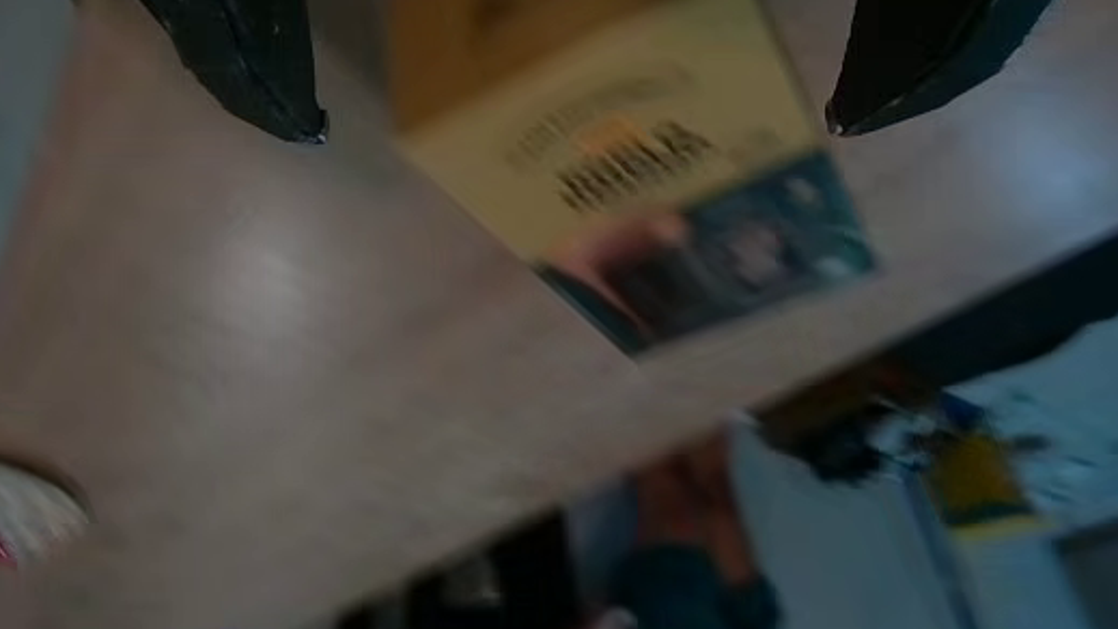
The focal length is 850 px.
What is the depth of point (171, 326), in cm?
36.8
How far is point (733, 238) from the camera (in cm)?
24.1
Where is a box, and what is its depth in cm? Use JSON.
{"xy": [593, 85], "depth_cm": 18.7}
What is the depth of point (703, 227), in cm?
23.5
